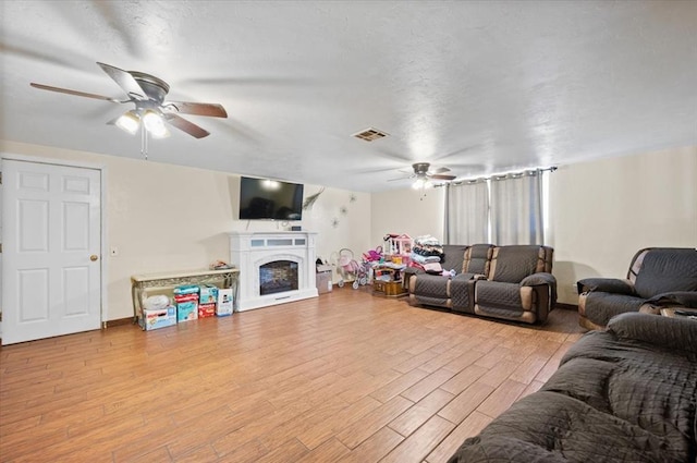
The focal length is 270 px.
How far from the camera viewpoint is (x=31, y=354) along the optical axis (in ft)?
9.33

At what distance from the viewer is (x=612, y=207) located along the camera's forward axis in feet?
12.8

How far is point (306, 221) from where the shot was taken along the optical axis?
5797 millimetres

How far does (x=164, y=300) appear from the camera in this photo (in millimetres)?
3713

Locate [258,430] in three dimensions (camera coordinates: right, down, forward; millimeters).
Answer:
(-555, 1230, 1692)

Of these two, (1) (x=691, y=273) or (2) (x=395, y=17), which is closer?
(2) (x=395, y=17)

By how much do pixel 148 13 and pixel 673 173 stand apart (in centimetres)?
556

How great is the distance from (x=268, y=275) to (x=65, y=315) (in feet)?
8.46

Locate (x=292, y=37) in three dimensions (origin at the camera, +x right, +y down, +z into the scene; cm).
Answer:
(-31, -106, 150)

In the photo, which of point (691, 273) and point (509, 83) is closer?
point (509, 83)

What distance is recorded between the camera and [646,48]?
1.59 m

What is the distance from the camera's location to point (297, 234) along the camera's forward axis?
526 cm

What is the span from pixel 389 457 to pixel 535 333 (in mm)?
2700

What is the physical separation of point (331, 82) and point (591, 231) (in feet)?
14.6

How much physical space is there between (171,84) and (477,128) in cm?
270

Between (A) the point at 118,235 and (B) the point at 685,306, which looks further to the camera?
(A) the point at 118,235

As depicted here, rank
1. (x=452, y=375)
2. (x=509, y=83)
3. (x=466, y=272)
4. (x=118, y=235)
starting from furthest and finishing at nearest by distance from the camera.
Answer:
(x=466, y=272) → (x=118, y=235) → (x=452, y=375) → (x=509, y=83)

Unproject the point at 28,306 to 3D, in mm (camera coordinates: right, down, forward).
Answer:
(-3724, 875, 3193)

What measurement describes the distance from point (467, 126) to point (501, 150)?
1094 millimetres

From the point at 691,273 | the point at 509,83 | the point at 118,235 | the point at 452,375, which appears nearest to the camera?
the point at 509,83

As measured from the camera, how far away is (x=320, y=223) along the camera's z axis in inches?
239

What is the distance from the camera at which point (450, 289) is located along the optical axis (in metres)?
4.16

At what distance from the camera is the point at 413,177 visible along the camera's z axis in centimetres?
484
